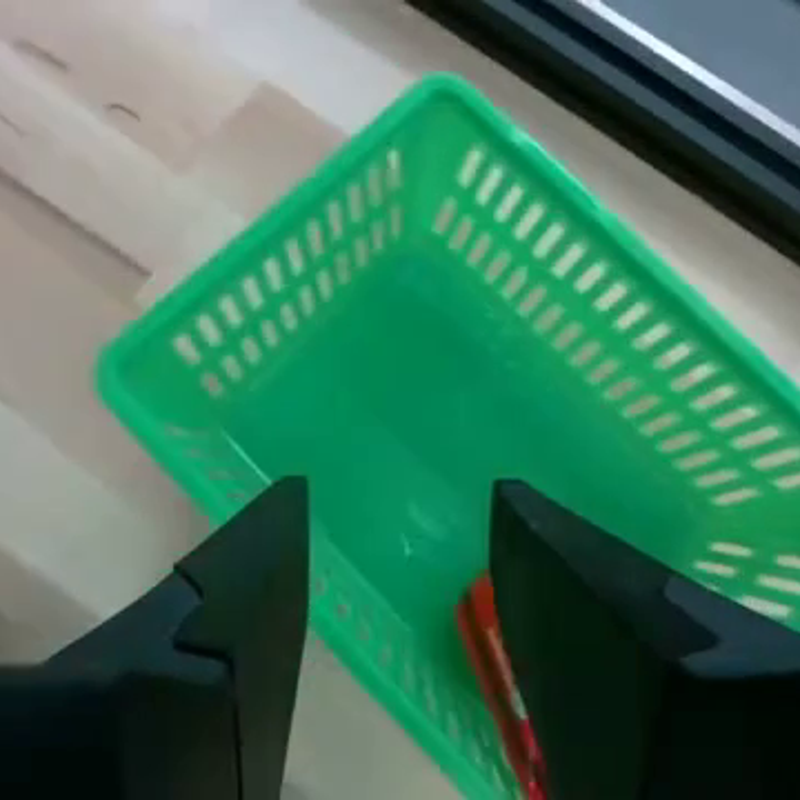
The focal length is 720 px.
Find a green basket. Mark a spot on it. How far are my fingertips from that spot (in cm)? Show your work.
Where the fingertips would meet: at (418, 519), depth ~ 10.9 cm
Green basket: at (436, 336), depth ~ 21.4 cm
Ahead = object depth - fingertip depth = 21.4 - 10.9 = 10.5 cm
Right of the fingertips ~ 1.6 cm
Down from the fingertips ~ -3.6 cm
Distance = sqrt(ahead**2 + right**2 + down**2) = sqrt(10.5**2 + 1.6**2 + (-3.6)**2) = 11.2 cm
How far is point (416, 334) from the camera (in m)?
0.214
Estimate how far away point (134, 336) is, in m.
0.153
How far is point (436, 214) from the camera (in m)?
0.205
